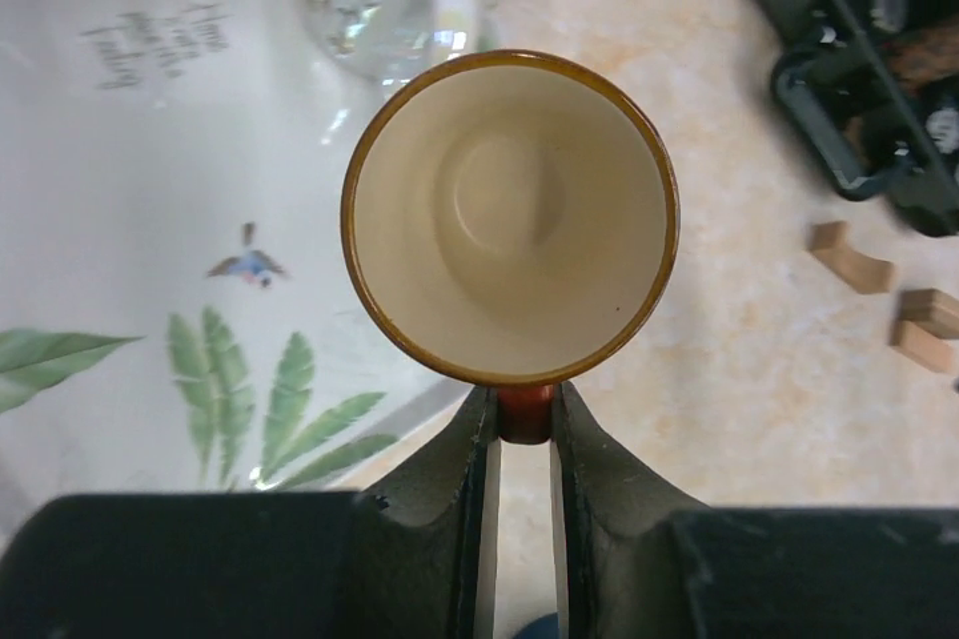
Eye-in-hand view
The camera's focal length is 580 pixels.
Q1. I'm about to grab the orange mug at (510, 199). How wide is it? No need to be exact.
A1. Just about 6 cm.

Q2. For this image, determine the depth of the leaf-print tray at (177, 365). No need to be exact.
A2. Roughly 26 cm.

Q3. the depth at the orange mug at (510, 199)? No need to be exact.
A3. About 12 cm from the camera.

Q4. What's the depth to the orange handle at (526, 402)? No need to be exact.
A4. That's 13 cm.

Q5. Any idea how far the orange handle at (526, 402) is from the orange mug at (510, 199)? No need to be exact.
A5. Looks like 4 cm.

